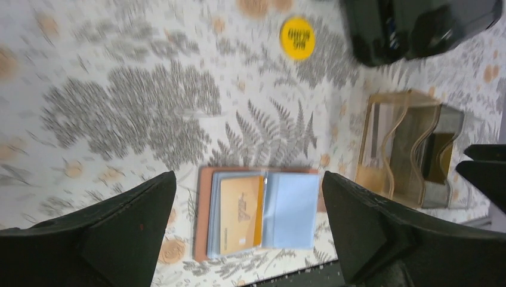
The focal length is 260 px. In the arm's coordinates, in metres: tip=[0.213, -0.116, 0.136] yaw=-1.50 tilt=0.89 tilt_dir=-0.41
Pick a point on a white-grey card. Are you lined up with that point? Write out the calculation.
White-grey card: pixel (373, 137)
Spot straight below the gripper: (187, 151)
Error right in the picture: about 0.289 m
Error up in the picture: about 0.005 m
Picture right, in the arm's axes = (cos(yaw), sin(yaw)) = (cos(-1.50), sin(-1.50)) = (0.071, -0.997)
Picture up, in the arm's axes = (-sin(yaw), cos(yaw)) = (0.997, 0.071)
Move = error right * picture right + error up * picture up = 0.289 * (0.071, -0.997) + 0.005 * (0.997, 0.071) = (0.026, -0.288) m
New position = tip + move = (0.213, -0.116) + (0.026, -0.288) = (0.239, -0.404) m
Length of the move = sqrt(0.026^2 + (-0.288)^2) = 0.289 m
Lined up (within 0.02 m)? 0.289 >= 0.02, so no
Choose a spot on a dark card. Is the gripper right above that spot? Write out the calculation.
Dark card: pixel (438, 158)
Spot straight below the gripper: (187, 151)
Error right in the picture: about 0.415 m
Error up in the picture: about -0.032 m
Picture right, in the arm's axes = (cos(yaw), sin(yaw)) = (cos(-1.50), sin(-1.50)) = (0.071, -0.997)
Picture up, in the arm's axes = (-sin(yaw), cos(yaw)) = (0.997, 0.071)
Move = error right * picture right + error up * picture up = 0.415 * (0.071, -0.997) + (-0.032) * (0.997, 0.071) = (-0.002, -0.416) m
New position = tip + move = (0.213, -0.116) + (-0.002, -0.416) = (0.211, -0.532) m
Length of the move = sqrt((-0.002)^2 + (-0.416)^2) = 0.416 m
Lined up (within 0.02 m)? 0.416 >= 0.02, so no
